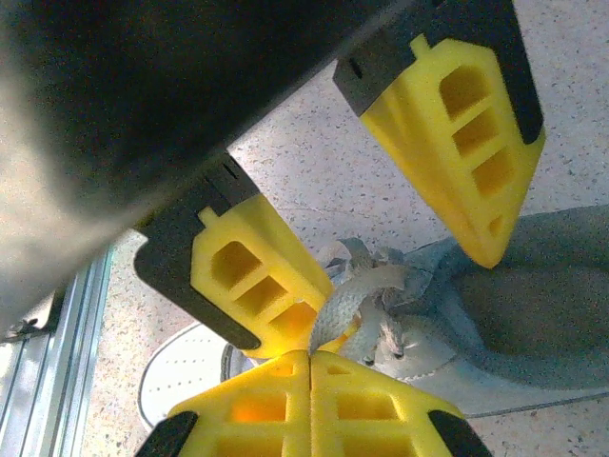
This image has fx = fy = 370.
So how far is the spot at (391, 379) from the spot at (133, 426) (m)? No need to be exact. Format: JSON
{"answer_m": 0.26}
Tell me how far into the scene the spot at (534, 427) sits, measured from the camera. Answer in m. No need to be exact. Format: JSON
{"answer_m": 0.19}
Between the spot at (276, 270) and the spot at (407, 84), what's the distance (m)? No need to be exact. Format: JSON
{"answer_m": 0.05}
